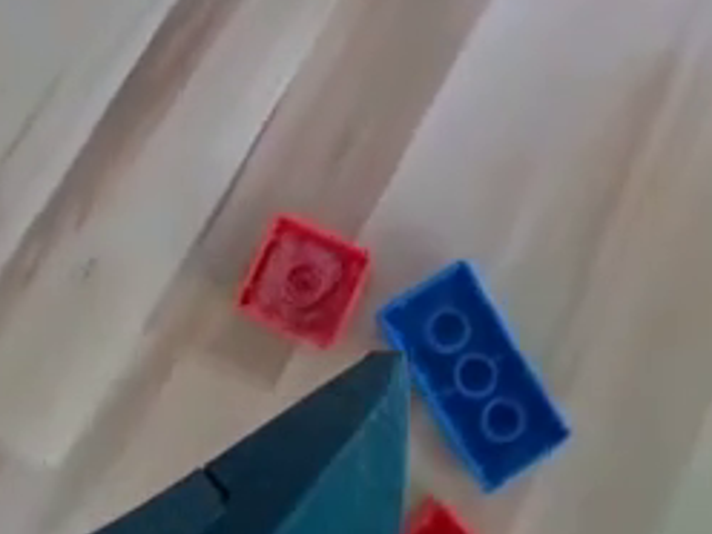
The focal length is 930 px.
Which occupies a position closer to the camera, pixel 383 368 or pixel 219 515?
pixel 219 515

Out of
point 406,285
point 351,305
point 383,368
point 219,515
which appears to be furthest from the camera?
point 406,285

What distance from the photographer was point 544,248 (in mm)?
313

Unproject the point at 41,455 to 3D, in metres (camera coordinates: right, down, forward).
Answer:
(-0.091, 0.055, 0.299)

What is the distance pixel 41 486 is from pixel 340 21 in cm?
17.2

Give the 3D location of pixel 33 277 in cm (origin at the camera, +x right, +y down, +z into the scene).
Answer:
(-9.6, 0.3, 30.3)

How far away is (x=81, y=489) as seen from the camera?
29.8 centimetres

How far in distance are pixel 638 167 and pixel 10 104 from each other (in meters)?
0.21

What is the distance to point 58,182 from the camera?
30.6 centimetres

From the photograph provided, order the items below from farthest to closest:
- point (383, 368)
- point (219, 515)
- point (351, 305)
point (351, 305) → point (383, 368) → point (219, 515)

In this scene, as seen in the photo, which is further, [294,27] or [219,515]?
[294,27]

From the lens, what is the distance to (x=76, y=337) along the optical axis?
0.30 metres

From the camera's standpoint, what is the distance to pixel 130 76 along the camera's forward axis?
31.1cm

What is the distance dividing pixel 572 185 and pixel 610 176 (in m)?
0.01

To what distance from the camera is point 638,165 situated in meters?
0.32

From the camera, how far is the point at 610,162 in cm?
31.8

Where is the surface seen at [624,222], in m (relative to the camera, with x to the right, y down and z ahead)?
(0.094, -0.016, 0.316)

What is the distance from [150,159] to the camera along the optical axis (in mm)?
309

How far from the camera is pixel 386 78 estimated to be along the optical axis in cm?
31.6

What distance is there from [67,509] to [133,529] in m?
0.24

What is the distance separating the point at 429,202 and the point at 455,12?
6.8 centimetres

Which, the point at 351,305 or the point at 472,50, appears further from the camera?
the point at 472,50
